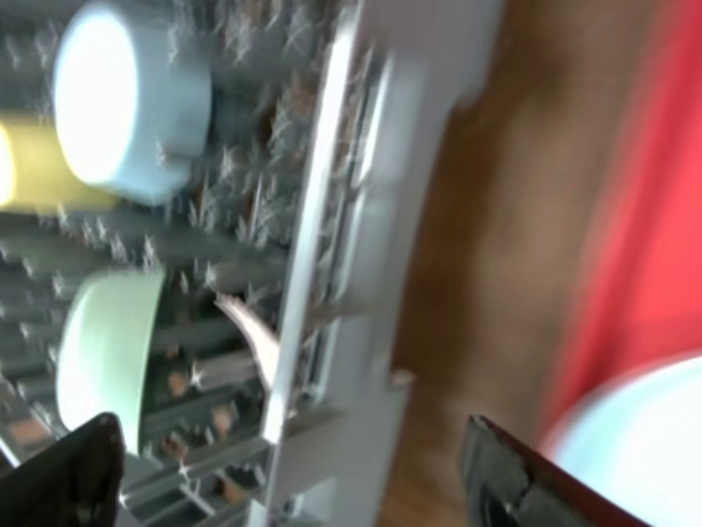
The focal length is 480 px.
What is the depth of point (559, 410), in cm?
21.4
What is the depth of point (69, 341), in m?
0.26
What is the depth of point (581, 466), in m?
0.20
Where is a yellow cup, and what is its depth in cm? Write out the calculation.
Pixel: (24, 182)
Opposite edges: (36, 211), (41, 122)
Apparent span = √((41 - 36)² + (211 - 122)²) = 89 px
Real span ≈ 6.1 cm
Distance = focal length · real span / apparent span = 480 · 6.1 / 89 = 32.9 cm
